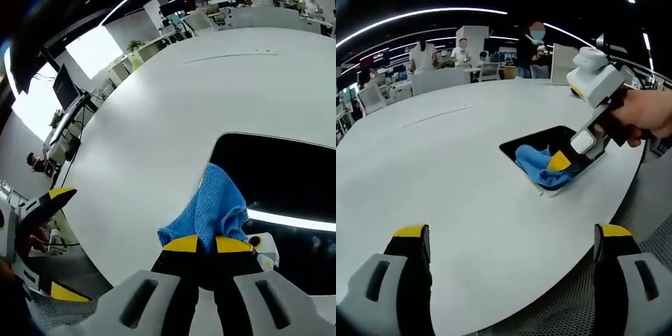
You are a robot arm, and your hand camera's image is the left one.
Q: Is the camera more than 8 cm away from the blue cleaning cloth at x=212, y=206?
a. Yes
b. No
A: a. Yes
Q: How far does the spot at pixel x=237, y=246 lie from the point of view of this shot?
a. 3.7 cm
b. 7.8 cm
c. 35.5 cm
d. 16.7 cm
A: b. 7.8 cm
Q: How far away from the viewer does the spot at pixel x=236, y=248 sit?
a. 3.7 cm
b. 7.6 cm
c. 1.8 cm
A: b. 7.6 cm
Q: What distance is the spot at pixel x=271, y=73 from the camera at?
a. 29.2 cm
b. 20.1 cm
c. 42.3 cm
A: b. 20.1 cm
